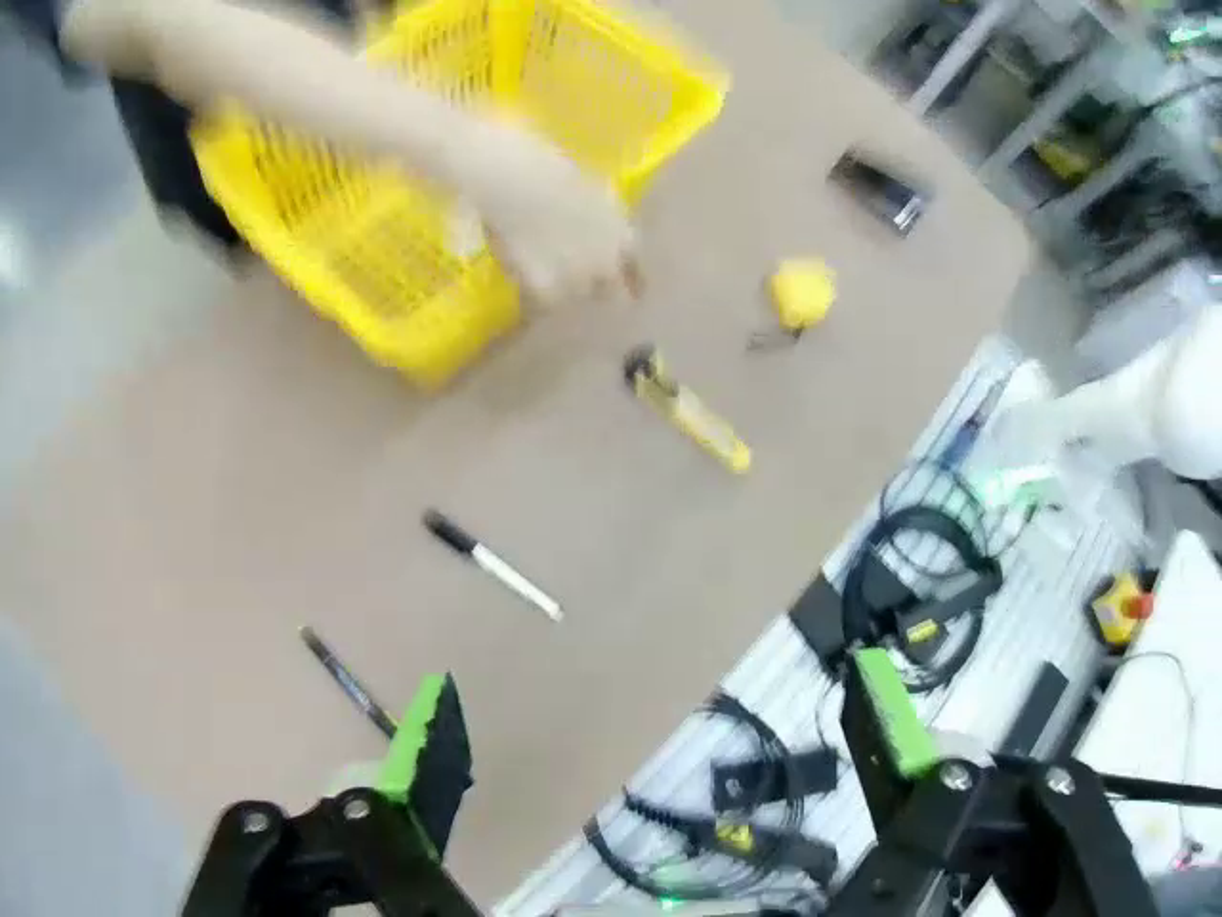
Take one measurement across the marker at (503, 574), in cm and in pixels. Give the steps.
Actual size ≈ 14.3 cm
Edge pixels: (424, 514), (561, 617)
Apparent size = √((561 − 424)² + (617 − 514)²) = 171 px
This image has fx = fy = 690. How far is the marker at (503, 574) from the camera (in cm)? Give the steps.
Depth = focal length × actual size ÷ apparent size = 690 × 14.3 ÷ 171 = 57.7 cm
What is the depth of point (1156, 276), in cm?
163.5
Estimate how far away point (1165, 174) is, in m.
1.62
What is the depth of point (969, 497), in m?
0.82
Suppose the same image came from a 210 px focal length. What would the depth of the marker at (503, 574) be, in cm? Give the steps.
Depth = focal length × actual size ÷ apparent size = 210 × 14.3 ÷ 171 = 17.6 cm
